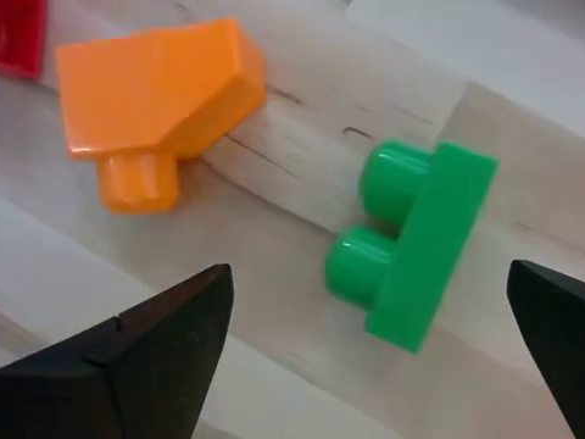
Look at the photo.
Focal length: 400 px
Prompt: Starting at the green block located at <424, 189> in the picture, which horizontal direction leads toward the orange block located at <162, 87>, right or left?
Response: left

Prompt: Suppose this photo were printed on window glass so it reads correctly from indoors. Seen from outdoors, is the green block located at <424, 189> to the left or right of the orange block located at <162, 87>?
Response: left

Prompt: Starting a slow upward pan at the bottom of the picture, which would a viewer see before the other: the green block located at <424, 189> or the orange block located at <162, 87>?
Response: the green block

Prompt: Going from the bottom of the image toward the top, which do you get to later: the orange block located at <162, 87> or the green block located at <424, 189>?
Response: the orange block

